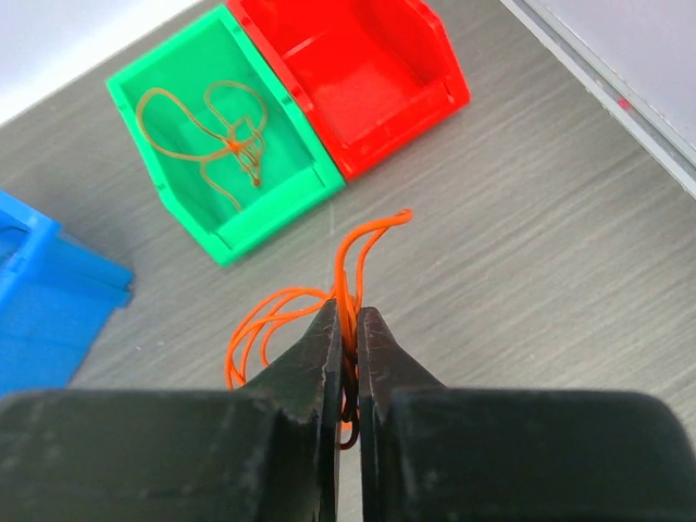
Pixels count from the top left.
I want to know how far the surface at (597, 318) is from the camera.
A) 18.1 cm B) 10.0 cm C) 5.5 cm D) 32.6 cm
D)
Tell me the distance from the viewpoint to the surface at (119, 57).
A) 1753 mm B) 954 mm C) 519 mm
C)
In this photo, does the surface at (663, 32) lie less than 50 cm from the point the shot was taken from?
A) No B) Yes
B)
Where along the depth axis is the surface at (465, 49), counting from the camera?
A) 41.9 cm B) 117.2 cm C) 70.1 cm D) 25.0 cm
A)
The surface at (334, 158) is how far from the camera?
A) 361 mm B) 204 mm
A)
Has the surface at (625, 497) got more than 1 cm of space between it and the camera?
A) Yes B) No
A)
